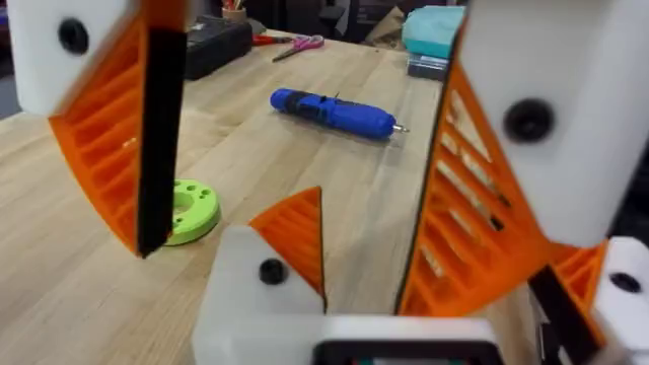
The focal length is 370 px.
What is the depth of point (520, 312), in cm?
33.5
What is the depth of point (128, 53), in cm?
12.3
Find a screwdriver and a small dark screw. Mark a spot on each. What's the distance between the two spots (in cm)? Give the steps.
Screwdriver: at (361, 120), depth ≈ 54.5 cm
Small dark screw: at (274, 273), depth ≈ 10.3 cm
Gap across the image ≈ 14.2 cm
Depth gap = 54.5 − 10.3 = 44.2 cm
Distance = √(gap across the image² + depth gap²) = √(14.2² + 44.2²) = 46.4 cm
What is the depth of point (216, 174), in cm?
47.1
